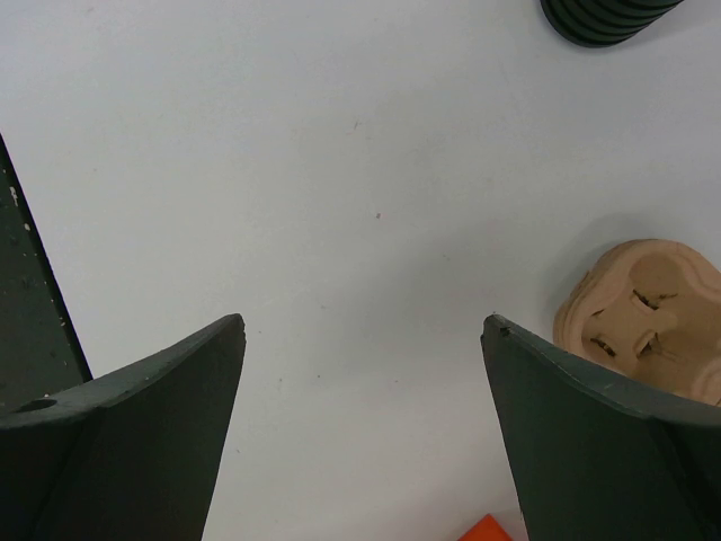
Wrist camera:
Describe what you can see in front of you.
Your two dark gripper fingers are over a mostly bare white surface, with a tan molded carrier at the right, a dark ridged object at the top and a bit of something orange-red at the bottom.
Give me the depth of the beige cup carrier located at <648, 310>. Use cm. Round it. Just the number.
31
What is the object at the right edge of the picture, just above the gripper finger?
It is a tan molded cup carrier.
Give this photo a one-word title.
Tabletop
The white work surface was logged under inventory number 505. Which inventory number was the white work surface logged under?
The white work surface was logged under inventory number 505.
